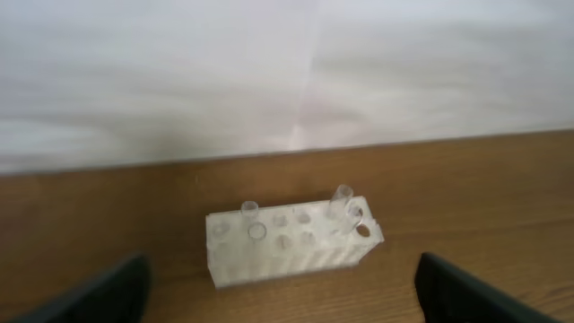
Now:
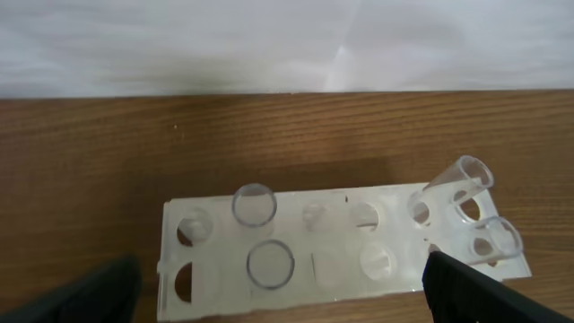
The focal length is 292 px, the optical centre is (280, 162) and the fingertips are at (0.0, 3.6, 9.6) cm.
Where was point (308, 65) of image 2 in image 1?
[277, 137]
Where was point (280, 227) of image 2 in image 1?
[262, 224]
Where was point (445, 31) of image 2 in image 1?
[354, 113]
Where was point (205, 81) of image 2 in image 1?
[213, 149]
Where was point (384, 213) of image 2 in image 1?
[313, 216]
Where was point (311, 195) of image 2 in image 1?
[277, 208]
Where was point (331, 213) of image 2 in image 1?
[287, 217]
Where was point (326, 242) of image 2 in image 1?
[285, 231]
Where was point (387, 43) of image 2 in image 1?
[322, 121]
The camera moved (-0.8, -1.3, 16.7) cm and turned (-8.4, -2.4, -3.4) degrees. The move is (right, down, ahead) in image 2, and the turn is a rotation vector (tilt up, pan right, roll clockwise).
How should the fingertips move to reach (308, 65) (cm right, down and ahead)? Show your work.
Match in image 1: (277, 137)
Lens distortion: small
With the camera's turn undone = (277, 137) rotated by (8.4, 2.4, 3.4) degrees = (292, 93)
Parallax in y = 93 - 65 = 28 px
Pixels from centre = 93 - 162 = -69 px
Depth = (focal length · move down - pixels from centre · move ahead) / parallax = (292 · (-1.3) - (-69) · 16.7) / 28 = (-379.6 - (-1152.3)) / 28 = 772.7 / 28 = 27.6 cm
Right of the camera = (x - centre x) · depth / focal length = (308 - 280) · 27.6 / 292 = 2.6 cm
Down from the camera = (y - centre y) · depth / focal length = (65 - 162) · 27.6 / 292 = -9.2 cm
Offset = (right, down, depth) - fingertips = (2.6, -9.2, 27.6) - (0.0, 3.6, 9.6) = (2.6, -12.8, 18.0) cm
Between the fingers? no
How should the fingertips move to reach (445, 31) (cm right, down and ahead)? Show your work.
Match in image 1: (354, 113)
Lens distortion: small
With the camera's turn undone = (354, 113) rotated by (8.4, 2.4, 3.4) degrees = (374, 72)
Parallax in x = 374 - 445 = -71 px
Pixels from centre = 374 - 280 = 94 px
Depth = (focal length · move right - pixels from centre · move ahead) / parallax = (292 · (-0.8) - 94 · 16.7) / (-71) = (-233.6 - 1569.8) / (-71) = -1803.4 / (-71) = 25.4 cm
Right of the camera ≈ 14.5 cm
Down from the camera ≈ -11.5 cm
Offset = (right, down, depth) - fingertips = (14.5, -11.5, 25.4) - (0.0, 3.6, 9.6) = (14.5, -15.1, 15.8) cm
Between the fingers? no
